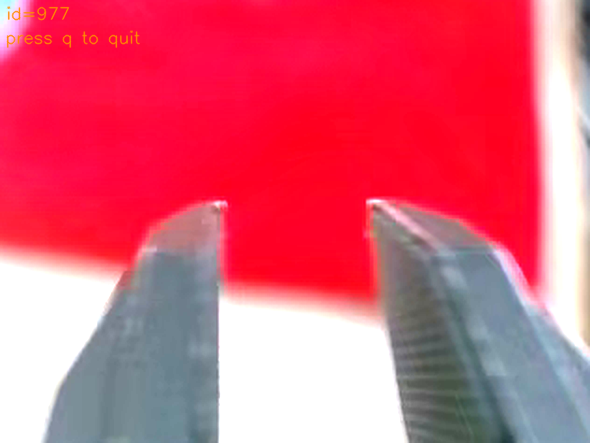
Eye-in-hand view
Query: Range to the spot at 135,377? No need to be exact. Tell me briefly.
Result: 6 cm from the camera.
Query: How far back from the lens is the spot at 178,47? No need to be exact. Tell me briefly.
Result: 23 cm or so.
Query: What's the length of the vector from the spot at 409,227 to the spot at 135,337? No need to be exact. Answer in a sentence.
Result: The distance is about 4 cm.
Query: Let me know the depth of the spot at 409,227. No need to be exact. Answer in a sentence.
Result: That's 9 cm.
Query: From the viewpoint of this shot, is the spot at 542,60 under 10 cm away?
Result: no
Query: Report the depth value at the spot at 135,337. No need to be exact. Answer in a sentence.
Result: The spot at 135,337 sits about 7 cm away.
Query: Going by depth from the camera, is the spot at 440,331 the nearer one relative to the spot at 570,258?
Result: yes
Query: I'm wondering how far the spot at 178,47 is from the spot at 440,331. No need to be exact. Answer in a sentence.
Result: It comes to 18 cm.
